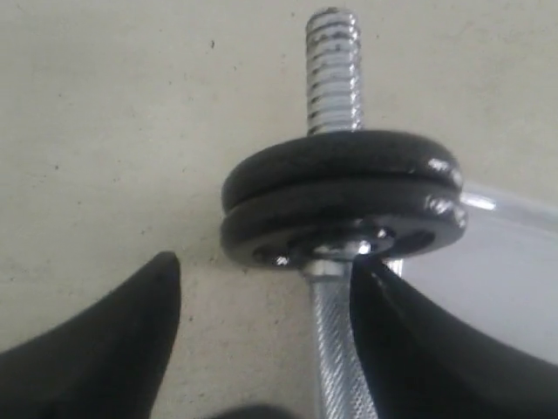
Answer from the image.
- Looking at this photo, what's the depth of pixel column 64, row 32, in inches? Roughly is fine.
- From the viewpoint of this photo, pixel column 64, row 32 is 8 in away.
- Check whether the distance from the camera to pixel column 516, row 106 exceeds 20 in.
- No.
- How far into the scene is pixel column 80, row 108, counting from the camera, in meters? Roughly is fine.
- The distance between the lens and pixel column 80, row 108 is 0.21 m.
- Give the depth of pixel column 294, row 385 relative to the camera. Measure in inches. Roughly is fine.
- Looking through the camera, pixel column 294, row 385 is about 8 in away.
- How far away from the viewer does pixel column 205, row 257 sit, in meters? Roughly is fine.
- The estimated depth of pixel column 205, row 257 from the camera is 0.20 m.
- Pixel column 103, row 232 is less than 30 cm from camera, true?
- Yes.
